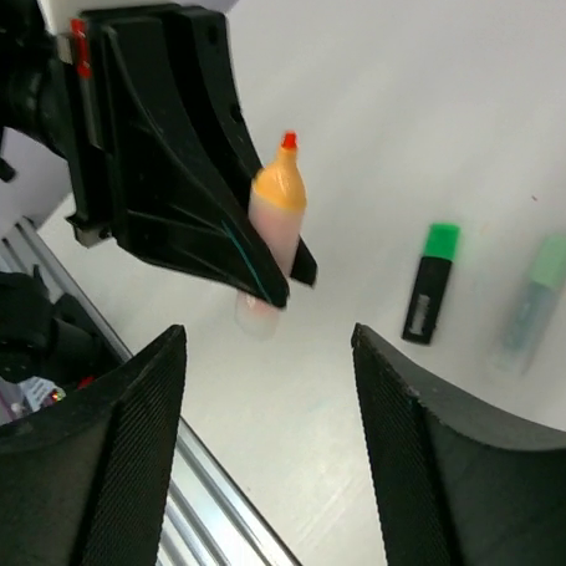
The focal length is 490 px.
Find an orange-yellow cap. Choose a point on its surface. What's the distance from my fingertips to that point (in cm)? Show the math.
Where the fingertips would meet: pixel (267, 336), depth ≈ 14.9 cm
Orange-yellow cap: pixel (278, 183), depth ≈ 17.6 cm
Ahead = object depth - fingertip depth = 17.6 - 14.9 = 2.7 cm
Right of the fingertips ≈ 0.3 cm
Down from the fingertips ≈ -5.2 cm
Total distance = √(ahead² + right² + down²) = √(2.7² + 0.3² + (-5.2)²) = 5.9 cm
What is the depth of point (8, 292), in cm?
44.0
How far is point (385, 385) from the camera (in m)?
0.11
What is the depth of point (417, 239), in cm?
43.2
